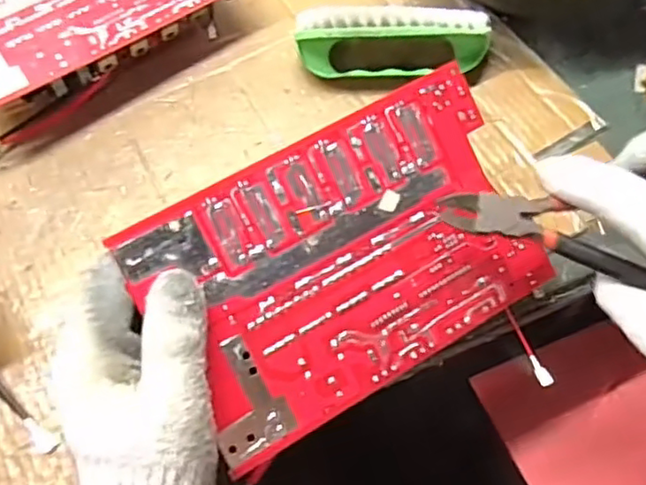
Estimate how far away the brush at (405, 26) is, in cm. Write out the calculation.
Edge pixels: (296, 44), (491, 39)
Real size across the view ≈ 12.6 cm
Size in the image = √((491 - 296)² + (44 - 39)²) = 195 px
Focal length ≈ 630 px
Distance = focal length × real size / size in the image = 630 × 12.6 / 195 = 40.7 cm
